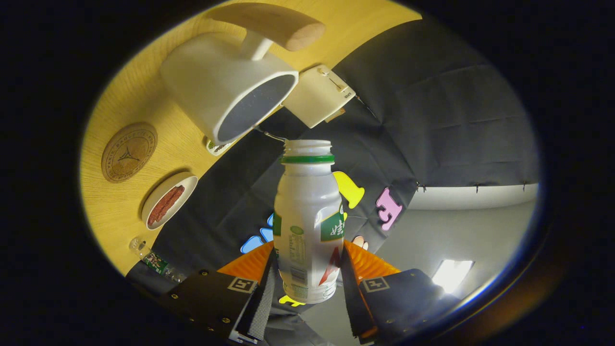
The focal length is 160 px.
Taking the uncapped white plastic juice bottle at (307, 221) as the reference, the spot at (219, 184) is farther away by 0.54 meters.
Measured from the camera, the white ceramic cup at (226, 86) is 0.06 meters away.
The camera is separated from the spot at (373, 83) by 0.79 meters.
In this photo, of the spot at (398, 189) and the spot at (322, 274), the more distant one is the spot at (398, 189).
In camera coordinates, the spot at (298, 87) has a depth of 0.41 meters.
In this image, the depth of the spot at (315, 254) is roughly 0.10 meters.
